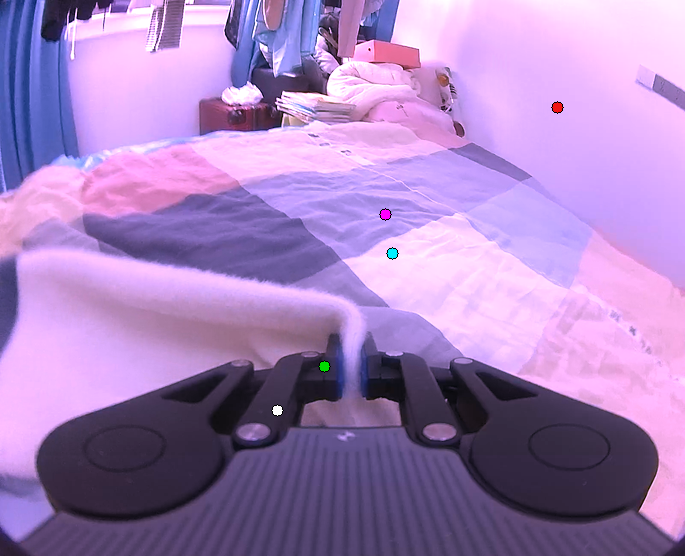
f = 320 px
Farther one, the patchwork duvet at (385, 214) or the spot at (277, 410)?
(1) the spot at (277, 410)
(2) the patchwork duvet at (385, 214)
(2)
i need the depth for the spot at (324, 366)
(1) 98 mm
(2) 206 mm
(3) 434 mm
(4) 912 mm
(1)
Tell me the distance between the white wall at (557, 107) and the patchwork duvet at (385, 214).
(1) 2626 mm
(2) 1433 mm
(2)
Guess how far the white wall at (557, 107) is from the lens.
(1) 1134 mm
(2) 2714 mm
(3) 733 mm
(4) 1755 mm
(1)
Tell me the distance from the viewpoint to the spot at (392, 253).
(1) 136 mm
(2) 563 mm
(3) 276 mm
(3)
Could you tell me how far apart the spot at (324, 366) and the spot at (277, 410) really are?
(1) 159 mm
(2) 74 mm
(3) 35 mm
(3)
